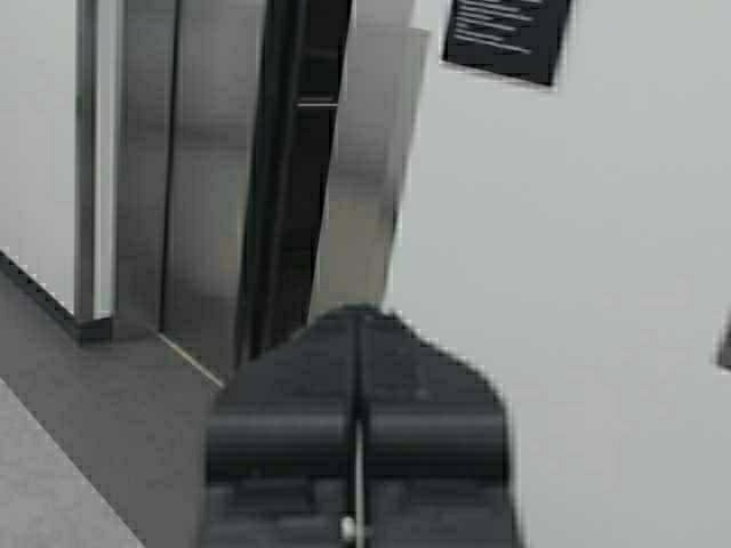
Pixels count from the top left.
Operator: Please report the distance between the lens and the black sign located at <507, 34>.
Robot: 110.3 centimetres
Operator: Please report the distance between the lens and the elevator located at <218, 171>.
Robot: 210.6 centimetres
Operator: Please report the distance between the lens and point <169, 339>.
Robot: 244.4 centimetres
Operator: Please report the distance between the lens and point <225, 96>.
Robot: 201.5 centimetres
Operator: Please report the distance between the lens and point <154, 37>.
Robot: 205.9 centimetres
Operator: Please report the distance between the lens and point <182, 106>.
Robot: 216.3 centimetres
